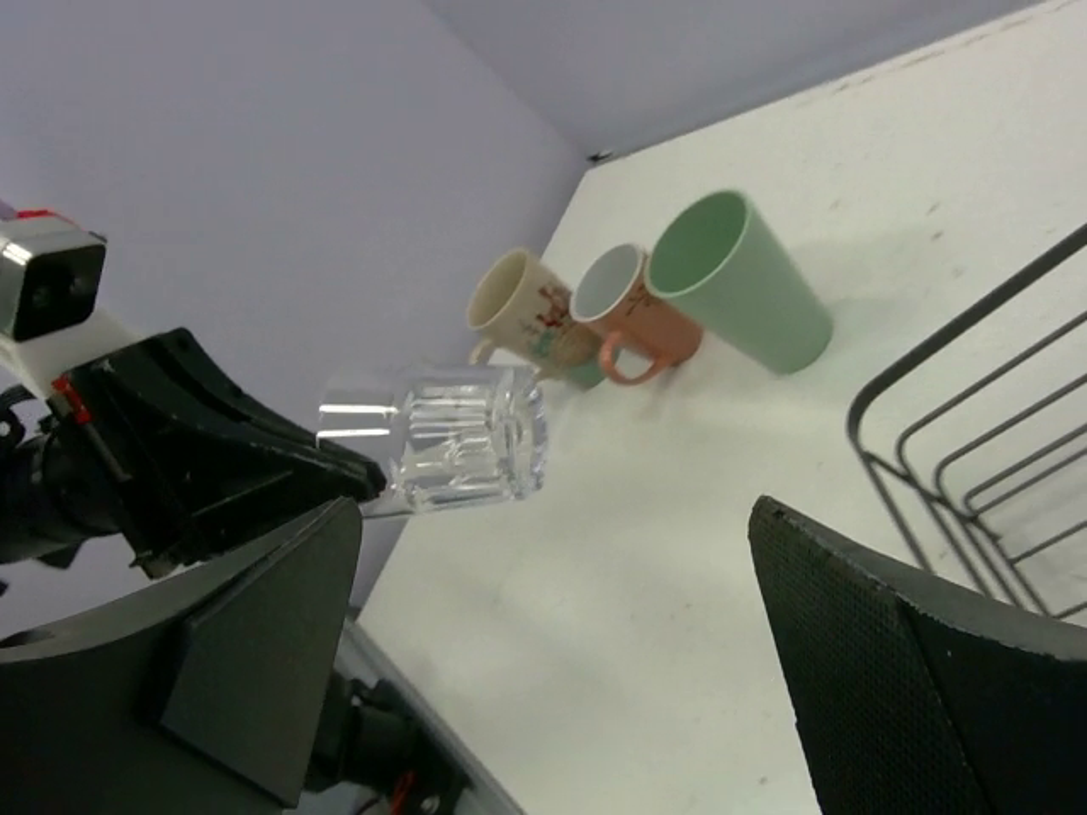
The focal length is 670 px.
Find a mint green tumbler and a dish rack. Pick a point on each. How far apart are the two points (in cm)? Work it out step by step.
Mint green tumbler: at (737, 253), depth ≈ 41.2 cm
Dish rack: at (975, 467), depth ≈ 36.8 cm
Gap in the image plane ≈ 17.7 cm
Depth gap = 41.2 - 36.8 = 4.4 cm
Straight-line distance = sqrt(gap in the image plane^2 + depth gap^2) = sqrt(17.7^2 + 4.4^2) = 18.2 cm
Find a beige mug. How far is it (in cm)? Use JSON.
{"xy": [518, 309], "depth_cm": 60.9}
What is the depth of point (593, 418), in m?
0.662
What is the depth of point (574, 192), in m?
1.013
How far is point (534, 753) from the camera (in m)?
0.512
